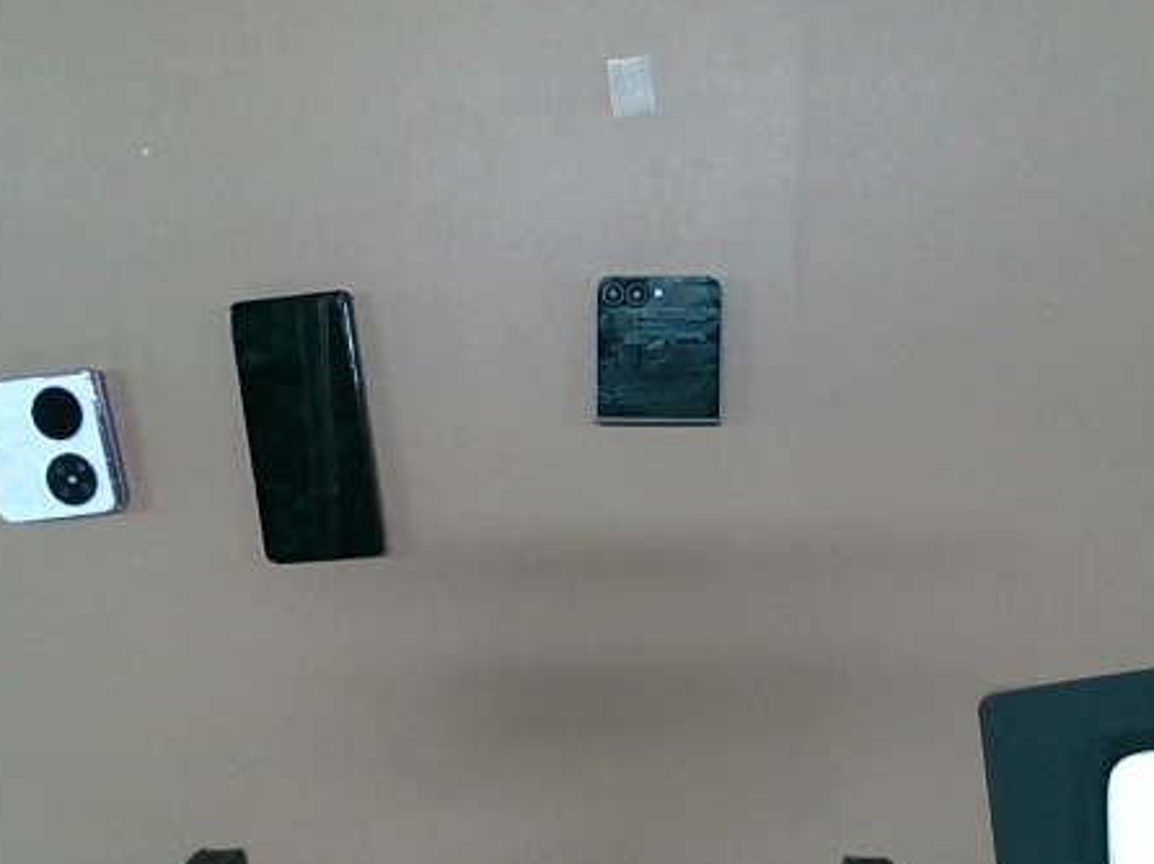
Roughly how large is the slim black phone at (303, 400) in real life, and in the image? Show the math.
Real size ≈ 15.4 cm
Opposite edges: (289, 297), (325, 559)
Size in pixels = √((325 − 289)² + (559 − 297)²) = 264 px
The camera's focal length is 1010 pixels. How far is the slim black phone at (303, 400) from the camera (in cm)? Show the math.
Distance from the camera = focal length × real size / size in pixels = 1010 × 15.4 / 264 = 58.9 cm
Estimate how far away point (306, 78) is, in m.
0.56
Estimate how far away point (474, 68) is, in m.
0.55
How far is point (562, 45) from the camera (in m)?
0.55
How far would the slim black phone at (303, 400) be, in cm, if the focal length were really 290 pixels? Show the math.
Distance from the camera = focal length × real size / size in pixels = 290 × 15.4 / 264 = 16.9 cm
